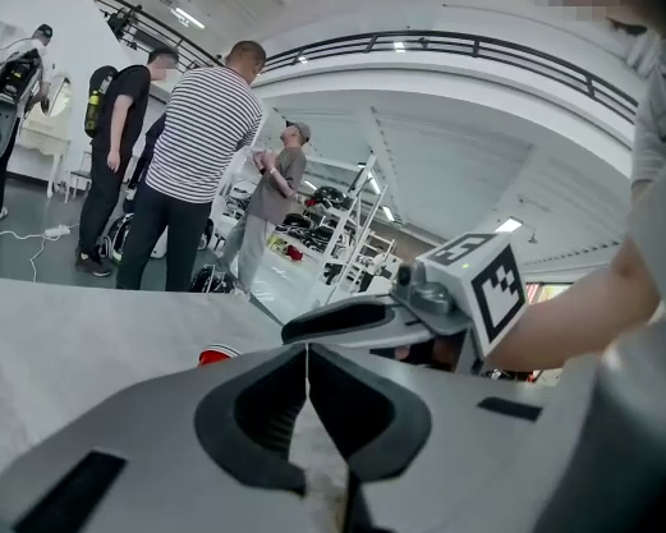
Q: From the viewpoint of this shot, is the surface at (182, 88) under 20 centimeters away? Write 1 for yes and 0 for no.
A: 0
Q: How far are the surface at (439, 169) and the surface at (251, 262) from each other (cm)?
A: 299.0
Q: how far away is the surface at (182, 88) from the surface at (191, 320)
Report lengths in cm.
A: 94.9
